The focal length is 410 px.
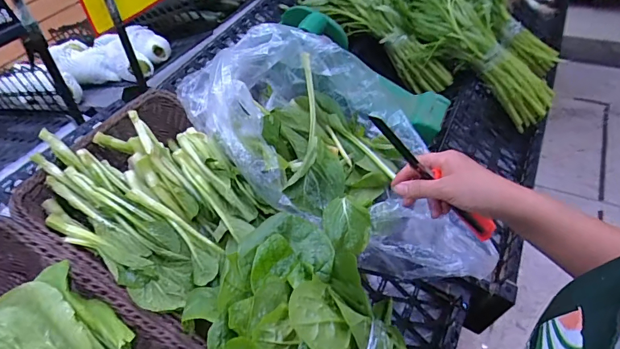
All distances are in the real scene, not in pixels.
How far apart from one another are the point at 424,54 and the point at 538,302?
117.6 cm

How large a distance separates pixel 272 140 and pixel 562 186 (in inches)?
78.11

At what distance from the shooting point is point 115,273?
52.0 cm

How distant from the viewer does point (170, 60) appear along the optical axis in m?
0.970

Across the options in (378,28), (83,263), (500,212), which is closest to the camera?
(500,212)

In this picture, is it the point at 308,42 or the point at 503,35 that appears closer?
the point at 308,42

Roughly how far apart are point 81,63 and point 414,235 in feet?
3.224

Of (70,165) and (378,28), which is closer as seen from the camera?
(70,165)

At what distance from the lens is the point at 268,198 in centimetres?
56.8

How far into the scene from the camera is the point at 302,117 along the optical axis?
2.160 ft

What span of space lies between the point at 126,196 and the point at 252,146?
186 mm

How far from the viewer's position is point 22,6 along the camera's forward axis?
586 millimetres

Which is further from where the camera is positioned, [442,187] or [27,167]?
[27,167]

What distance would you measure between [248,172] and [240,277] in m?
0.151

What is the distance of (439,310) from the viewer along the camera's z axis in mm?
650

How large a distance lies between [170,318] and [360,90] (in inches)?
17.64

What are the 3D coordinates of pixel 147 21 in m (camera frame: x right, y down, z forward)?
(-0.460, -0.432, 1.155)

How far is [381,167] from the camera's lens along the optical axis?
644 mm

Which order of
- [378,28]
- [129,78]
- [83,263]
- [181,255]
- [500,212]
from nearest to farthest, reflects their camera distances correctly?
[500,212] → [83,263] → [181,255] → [378,28] → [129,78]

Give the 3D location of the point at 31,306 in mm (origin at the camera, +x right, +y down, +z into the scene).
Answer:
(-307, 145, 450)

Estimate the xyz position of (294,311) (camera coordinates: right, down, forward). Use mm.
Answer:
(-14, 129, 386)

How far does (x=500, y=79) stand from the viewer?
2.693 feet

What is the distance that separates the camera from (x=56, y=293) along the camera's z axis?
449mm
